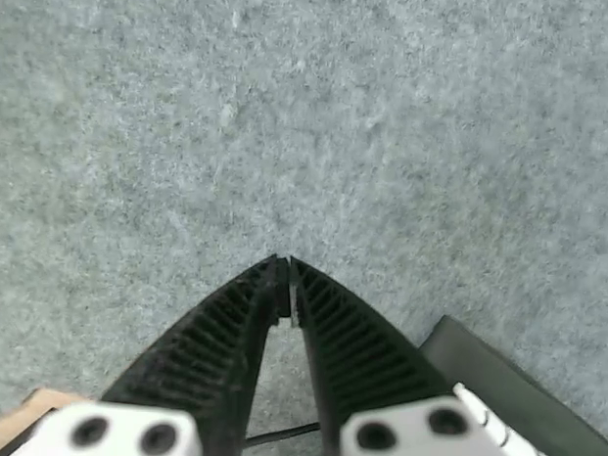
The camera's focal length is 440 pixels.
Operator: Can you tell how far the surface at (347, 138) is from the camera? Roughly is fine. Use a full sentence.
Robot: Measured from the camera, the surface at (347, 138) is 0.22 metres away.
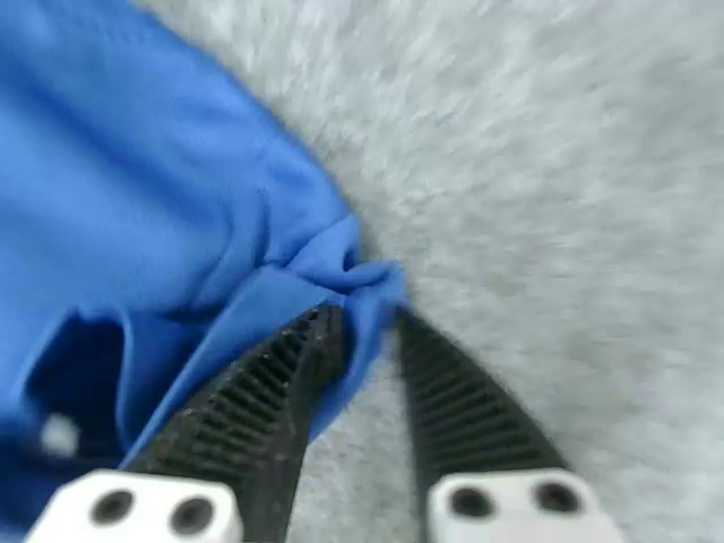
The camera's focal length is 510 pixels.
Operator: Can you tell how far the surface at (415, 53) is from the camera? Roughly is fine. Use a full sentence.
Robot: Measured from the camera, the surface at (415, 53) is 0.13 metres away.
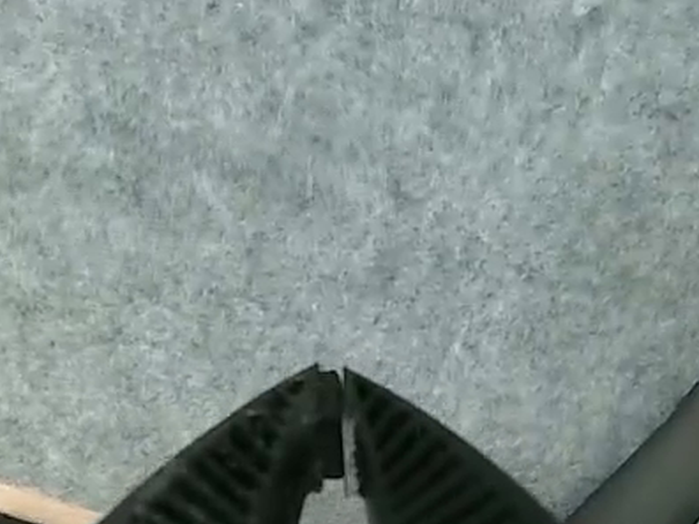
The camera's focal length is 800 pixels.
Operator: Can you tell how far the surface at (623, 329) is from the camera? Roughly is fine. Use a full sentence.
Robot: Measured from the camera, the surface at (623, 329) is 0.23 metres away.
